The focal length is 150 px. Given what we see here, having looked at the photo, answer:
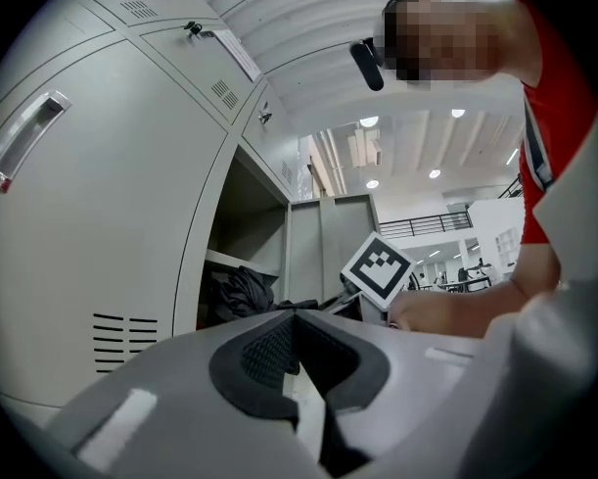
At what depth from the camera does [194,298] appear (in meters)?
0.15

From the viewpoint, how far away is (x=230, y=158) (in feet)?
0.78

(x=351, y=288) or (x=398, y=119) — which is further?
(x=398, y=119)

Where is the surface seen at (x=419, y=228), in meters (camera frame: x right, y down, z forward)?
(4.917, -0.439, 5.076)

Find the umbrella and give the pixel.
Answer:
(241, 290)

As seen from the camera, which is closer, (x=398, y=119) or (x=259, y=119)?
(x=259, y=119)

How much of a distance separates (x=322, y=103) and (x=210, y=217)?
5.783 ft

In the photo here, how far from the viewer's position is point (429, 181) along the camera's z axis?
179.16 inches

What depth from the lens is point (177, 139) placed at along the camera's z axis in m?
0.14

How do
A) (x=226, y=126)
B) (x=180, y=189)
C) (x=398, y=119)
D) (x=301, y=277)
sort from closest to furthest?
1. (x=180, y=189)
2. (x=226, y=126)
3. (x=301, y=277)
4. (x=398, y=119)

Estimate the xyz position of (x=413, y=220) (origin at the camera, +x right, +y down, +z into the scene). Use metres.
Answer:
(4.755, -0.771, 5.239)

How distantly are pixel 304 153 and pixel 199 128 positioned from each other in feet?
9.04

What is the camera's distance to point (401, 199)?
5413mm

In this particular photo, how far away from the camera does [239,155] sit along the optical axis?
0.926 ft

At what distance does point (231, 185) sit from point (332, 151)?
15.692 ft

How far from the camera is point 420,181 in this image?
466.5cm

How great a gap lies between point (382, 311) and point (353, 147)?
5.27m

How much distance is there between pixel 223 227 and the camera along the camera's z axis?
2.165ft
